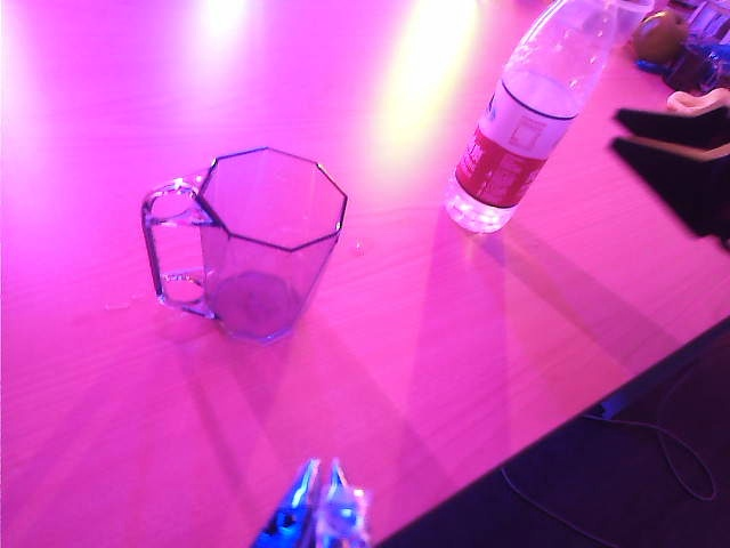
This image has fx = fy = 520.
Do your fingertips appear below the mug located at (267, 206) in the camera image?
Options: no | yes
yes

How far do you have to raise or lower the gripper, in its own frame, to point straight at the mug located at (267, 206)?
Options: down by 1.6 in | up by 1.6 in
down by 1.6 in

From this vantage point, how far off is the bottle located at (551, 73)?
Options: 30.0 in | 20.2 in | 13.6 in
13.6 in

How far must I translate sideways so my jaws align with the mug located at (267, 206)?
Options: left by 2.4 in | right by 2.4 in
left by 2.4 in

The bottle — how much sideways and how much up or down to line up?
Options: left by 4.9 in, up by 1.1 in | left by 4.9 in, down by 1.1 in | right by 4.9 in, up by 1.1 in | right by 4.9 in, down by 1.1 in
right by 4.9 in, up by 1.1 in

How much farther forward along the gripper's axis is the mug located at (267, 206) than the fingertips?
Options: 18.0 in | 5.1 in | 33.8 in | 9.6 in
9.6 in

